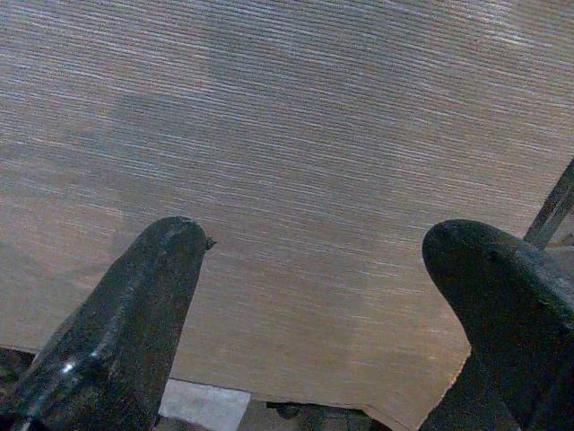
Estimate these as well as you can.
[request] Estimate the distance from the camera to pixel (55, 86).
Options: 6.3 inches | 9.6 inches | 14.6 inches
[reply] 6.3 inches
[request] How much farther off is pixel (232, 169) than pixel (176, 324)?
Options: 1.0 inches | 3.7 inches | 0.5 inches | 1.9 inches
[reply] 3.7 inches
[request] Is the gap between the camera and the beige cloth seen at (314, 135) smaller than 10 inches?
Options: Yes | No
[reply] Yes
[request] Pixel (84, 157) is how far from the camera?
Options: 4.0 inches | 7.0 inches | 2.2 inches
[reply] 7.0 inches
[request] How far from the camera would you say pixel (530, 385) is?
Options: 4.2 inches | 2.6 inches
[reply] 2.6 inches
